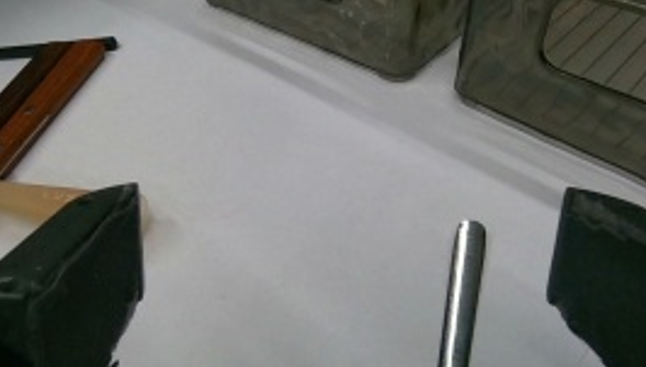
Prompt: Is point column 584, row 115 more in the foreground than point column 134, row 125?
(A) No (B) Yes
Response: B

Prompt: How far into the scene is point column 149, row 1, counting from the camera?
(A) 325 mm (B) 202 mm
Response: A

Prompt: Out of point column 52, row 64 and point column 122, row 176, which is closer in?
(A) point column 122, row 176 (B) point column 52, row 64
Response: A

